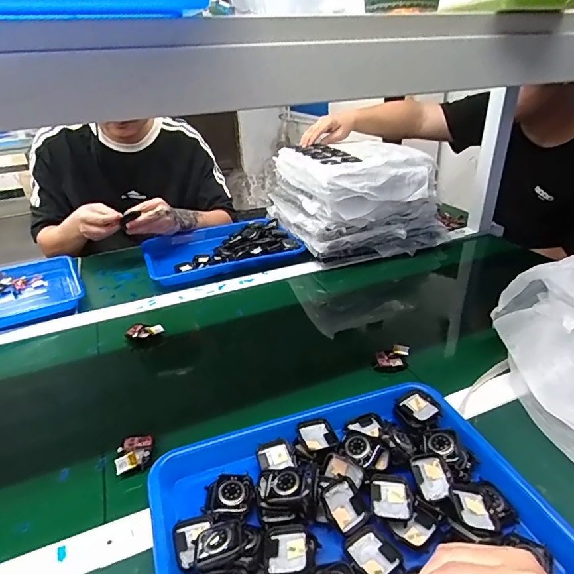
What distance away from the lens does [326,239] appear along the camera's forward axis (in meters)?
0.83

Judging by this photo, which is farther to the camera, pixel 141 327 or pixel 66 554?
pixel 141 327

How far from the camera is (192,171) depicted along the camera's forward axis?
110.1cm

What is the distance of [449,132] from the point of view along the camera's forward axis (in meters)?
1.00

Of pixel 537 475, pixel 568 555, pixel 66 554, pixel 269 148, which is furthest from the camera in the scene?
pixel 269 148

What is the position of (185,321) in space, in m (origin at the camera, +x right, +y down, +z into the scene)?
(-0.295, 0.099, 1.220)

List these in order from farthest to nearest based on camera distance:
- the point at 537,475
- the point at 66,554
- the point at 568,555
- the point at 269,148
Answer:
the point at 269,148, the point at 537,475, the point at 66,554, the point at 568,555

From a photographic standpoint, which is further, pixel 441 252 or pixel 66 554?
pixel 441 252

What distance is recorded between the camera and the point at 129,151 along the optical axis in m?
1.06

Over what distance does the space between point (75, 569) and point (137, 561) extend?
5.2 cm

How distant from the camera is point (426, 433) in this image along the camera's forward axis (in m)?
0.44

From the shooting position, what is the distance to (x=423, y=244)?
84.8 centimetres

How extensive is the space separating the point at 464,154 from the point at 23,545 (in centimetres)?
130.4

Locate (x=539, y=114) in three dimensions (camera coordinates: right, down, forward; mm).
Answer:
(473, -323, 788)

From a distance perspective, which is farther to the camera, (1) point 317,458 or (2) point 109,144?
(2) point 109,144

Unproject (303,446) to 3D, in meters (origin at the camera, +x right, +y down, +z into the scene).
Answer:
(0.017, 0.162, 0.429)

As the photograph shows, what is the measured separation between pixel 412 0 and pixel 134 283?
2.180ft

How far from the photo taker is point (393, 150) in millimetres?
847

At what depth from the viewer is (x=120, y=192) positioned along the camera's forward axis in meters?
1.10

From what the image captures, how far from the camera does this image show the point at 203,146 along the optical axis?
1.10m

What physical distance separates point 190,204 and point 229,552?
35.44 inches

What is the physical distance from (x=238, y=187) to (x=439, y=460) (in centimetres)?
240.3

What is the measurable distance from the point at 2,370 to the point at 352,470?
1.832 feet
